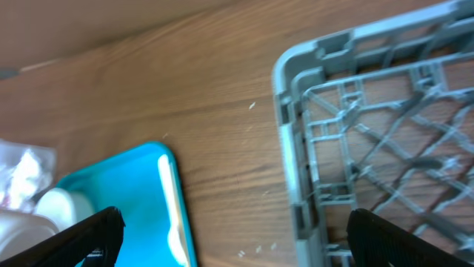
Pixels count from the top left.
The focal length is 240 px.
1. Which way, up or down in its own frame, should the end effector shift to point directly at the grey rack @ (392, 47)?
up
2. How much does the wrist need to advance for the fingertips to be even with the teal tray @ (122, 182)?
26.5 cm
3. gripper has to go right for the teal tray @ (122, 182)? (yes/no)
no
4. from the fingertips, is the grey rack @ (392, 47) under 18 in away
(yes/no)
yes
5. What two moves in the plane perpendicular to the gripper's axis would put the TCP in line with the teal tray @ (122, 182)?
19.5 cm left and 17.9 cm down
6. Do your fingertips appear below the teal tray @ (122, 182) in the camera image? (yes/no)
yes
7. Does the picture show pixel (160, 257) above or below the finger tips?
below
